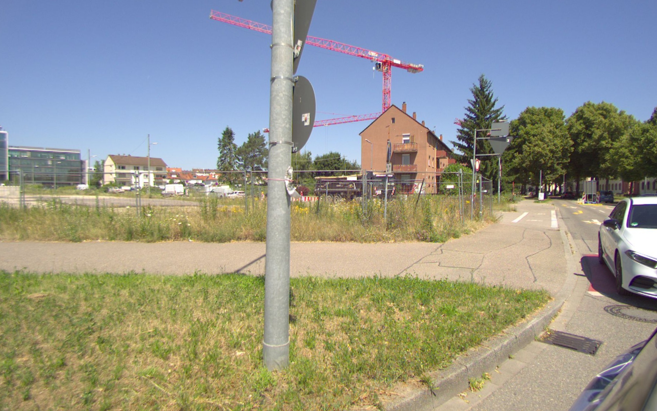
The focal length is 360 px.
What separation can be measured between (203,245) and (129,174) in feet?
13.5

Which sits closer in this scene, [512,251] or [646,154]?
[512,251]

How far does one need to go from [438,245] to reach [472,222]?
4122mm

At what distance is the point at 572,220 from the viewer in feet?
63.6

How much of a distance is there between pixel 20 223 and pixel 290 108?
11155 mm

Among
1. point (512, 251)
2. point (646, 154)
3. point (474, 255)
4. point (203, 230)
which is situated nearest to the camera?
point (474, 255)

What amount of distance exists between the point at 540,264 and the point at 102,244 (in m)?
10.4

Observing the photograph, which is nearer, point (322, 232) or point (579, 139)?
point (322, 232)

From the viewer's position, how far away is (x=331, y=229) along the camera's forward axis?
10.1 meters

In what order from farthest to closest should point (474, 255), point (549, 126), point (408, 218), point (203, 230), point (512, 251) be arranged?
point (549, 126), point (408, 218), point (203, 230), point (512, 251), point (474, 255)

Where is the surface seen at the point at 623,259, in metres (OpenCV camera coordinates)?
(4.36, 0.77, 5.49)

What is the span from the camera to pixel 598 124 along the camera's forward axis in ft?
211

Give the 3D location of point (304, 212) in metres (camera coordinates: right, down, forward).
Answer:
(-0.72, 0.21, 11.05)

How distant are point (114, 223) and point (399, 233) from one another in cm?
807

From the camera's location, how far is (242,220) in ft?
33.6

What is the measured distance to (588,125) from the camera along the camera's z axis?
64563 mm

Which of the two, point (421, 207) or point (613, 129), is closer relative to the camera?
point (421, 207)

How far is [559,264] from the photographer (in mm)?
7740

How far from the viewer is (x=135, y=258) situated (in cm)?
765

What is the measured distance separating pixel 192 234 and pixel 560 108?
8240 centimetres

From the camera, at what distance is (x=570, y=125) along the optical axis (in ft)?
225

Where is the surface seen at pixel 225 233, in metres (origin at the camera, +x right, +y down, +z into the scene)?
(-2.78, 0.72, 9.68)

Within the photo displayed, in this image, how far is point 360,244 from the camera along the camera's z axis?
31.2 ft
